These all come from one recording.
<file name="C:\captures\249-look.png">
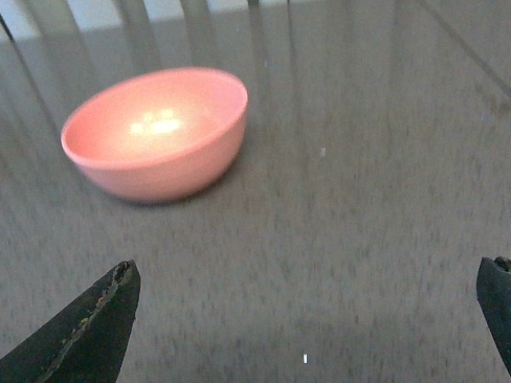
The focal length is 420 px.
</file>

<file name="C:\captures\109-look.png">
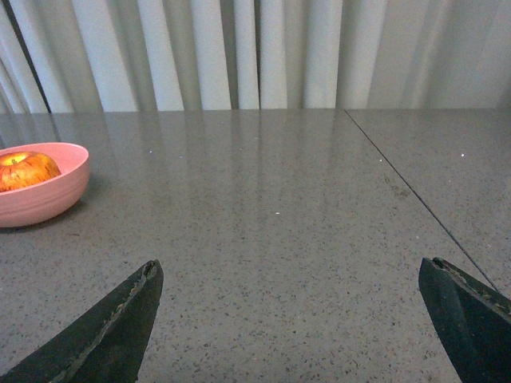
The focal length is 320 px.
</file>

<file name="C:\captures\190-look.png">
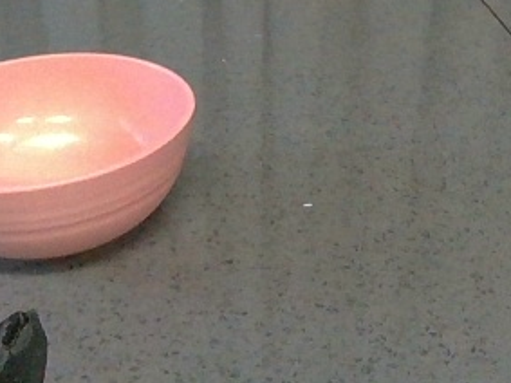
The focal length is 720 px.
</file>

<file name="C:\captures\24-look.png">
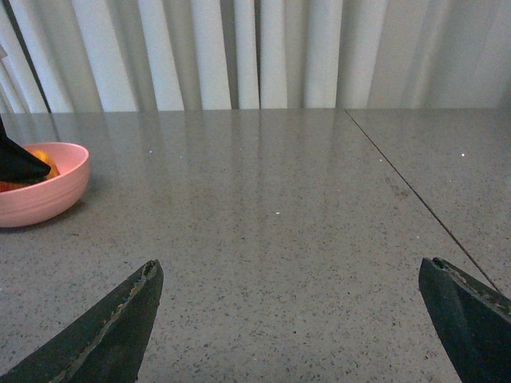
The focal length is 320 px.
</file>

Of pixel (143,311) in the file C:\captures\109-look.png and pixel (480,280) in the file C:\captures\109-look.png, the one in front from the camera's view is pixel (143,311) in the file C:\captures\109-look.png.
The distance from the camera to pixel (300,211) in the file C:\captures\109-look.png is 35 centimetres.
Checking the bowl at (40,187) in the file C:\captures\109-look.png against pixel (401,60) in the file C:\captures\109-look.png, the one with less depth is the bowl at (40,187) in the file C:\captures\109-look.png.
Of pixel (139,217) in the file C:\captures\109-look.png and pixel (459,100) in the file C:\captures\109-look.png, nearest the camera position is pixel (139,217) in the file C:\captures\109-look.png.
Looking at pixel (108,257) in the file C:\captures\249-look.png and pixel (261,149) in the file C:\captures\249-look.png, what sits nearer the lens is pixel (108,257) in the file C:\captures\249-look.png.
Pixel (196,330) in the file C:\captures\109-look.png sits 22 centimetres from the camera.
